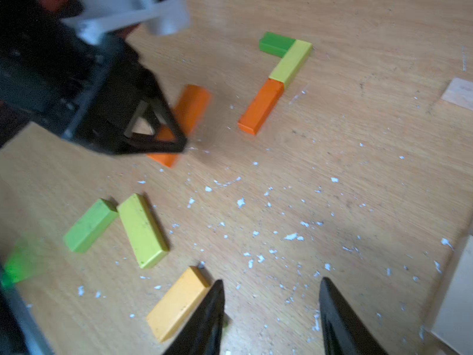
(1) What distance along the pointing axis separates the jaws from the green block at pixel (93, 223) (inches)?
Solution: 5.4 inches
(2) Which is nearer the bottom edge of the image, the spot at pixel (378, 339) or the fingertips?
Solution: the spot at pixel (378, 339)
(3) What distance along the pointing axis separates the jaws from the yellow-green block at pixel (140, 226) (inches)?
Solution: 4.9 inches
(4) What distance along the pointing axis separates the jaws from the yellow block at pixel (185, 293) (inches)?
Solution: 2.6 inches
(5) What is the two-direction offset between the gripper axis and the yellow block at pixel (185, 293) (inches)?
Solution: 3.3 inches left; 4.0 inches down
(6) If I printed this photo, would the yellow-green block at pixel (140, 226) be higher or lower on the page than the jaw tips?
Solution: higher
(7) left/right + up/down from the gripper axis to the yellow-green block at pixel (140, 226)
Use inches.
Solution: 6.1 inches left; 2.7 inches down
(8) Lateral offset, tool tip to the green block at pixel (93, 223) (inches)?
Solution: 8.8 inches left
